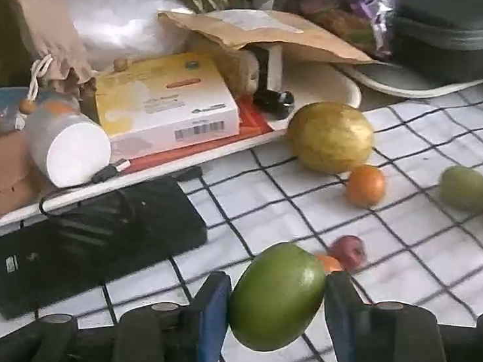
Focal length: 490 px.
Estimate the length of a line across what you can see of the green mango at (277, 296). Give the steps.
Actual span ≈ 3.5 cm
Endpoints: (246, 347), (306, 251)
Span in pixels = sqrt((306 - 246)^2 + (347 - 251)^2) = 113 px
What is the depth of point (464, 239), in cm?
31.7
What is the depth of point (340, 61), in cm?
45.9
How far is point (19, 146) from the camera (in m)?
0.31
